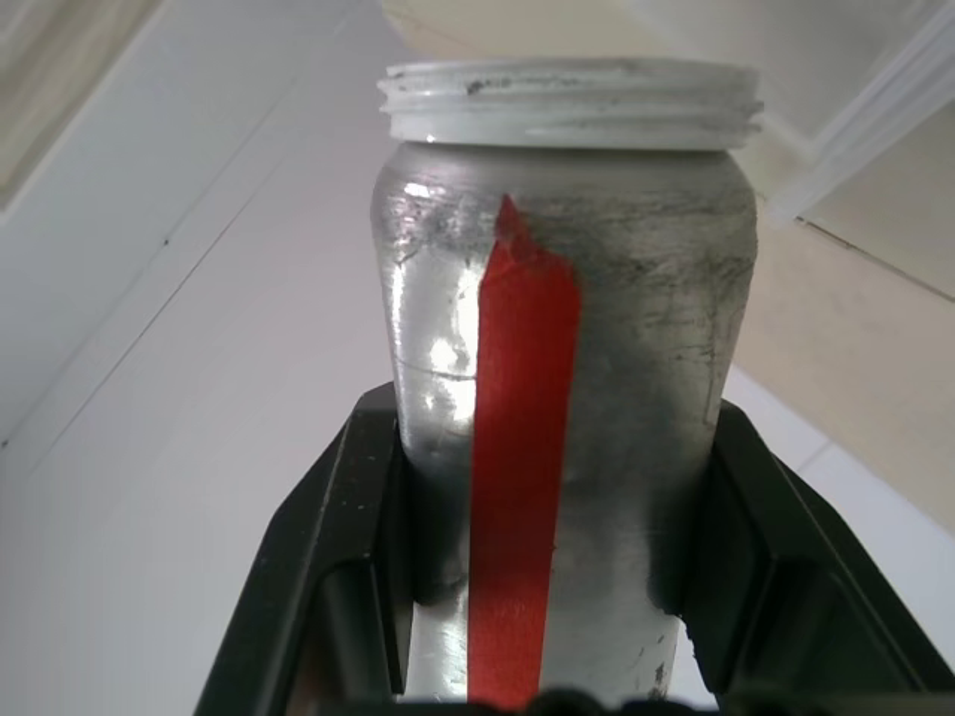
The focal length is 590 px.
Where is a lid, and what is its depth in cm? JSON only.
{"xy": [608, 103], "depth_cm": 5.5}
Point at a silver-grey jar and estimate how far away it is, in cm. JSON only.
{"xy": [654, 224], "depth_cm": 5.7}
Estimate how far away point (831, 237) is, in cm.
20.1
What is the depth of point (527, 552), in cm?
6.8
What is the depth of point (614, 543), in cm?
6.8
